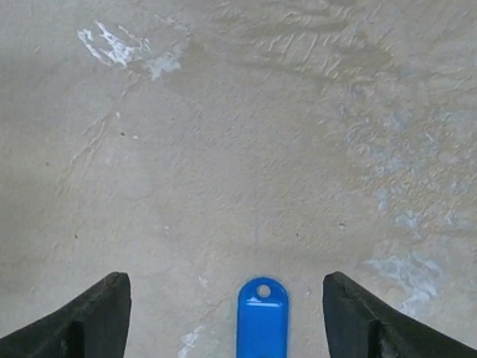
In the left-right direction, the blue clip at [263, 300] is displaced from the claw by 1.6 cm right.
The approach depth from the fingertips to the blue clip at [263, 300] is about 2.8 cm.
